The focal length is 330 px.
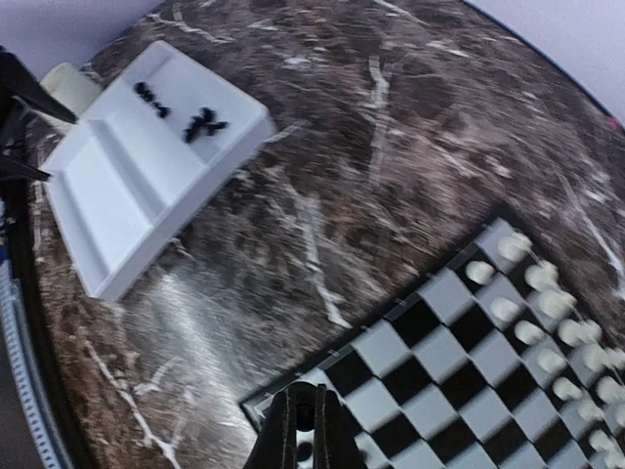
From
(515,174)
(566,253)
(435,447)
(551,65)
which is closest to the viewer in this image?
(435,447)

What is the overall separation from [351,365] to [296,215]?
0.14 meters

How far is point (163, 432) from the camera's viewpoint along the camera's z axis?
27.3 centimetres

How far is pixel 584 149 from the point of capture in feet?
0.83

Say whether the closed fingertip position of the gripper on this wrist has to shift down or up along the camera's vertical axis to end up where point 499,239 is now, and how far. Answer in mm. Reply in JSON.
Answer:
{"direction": "up", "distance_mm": 48}

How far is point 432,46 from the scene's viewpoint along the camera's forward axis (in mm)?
330

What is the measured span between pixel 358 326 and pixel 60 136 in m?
0.57

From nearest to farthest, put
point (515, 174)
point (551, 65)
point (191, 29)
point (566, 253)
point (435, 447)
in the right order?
point (435, 447) → point (566, 253) → point (515, 174) → point (551, 65) → point (191, 29)

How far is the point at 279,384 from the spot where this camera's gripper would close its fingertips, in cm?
17.1

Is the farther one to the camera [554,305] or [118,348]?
[118,348]

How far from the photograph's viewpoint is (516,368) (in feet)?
0.68

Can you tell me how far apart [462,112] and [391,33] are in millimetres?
143

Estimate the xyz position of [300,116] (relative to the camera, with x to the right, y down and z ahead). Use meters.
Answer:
(-0.003, -0.125, 0.340)

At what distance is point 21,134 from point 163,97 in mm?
430

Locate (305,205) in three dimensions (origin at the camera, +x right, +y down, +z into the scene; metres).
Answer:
(0.002, -0.027, 0.307)

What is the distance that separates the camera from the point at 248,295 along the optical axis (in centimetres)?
29.5

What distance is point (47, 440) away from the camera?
0.972 feet

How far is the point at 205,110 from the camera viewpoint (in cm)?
36.4

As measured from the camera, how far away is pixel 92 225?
0.37 meters

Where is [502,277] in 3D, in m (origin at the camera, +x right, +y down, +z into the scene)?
(0.157, 0.034, 0.230)

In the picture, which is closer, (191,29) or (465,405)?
(465,405)

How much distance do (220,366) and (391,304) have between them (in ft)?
0.53

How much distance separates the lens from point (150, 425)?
0.28 metres

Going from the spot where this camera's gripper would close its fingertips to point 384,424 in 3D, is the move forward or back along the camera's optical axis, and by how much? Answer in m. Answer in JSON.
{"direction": "forward", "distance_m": 0.127}

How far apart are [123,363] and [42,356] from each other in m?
0.16

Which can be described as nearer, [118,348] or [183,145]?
[118,348]

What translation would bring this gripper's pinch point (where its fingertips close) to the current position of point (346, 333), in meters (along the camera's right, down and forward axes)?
(0.033, 0.024, 0.158)
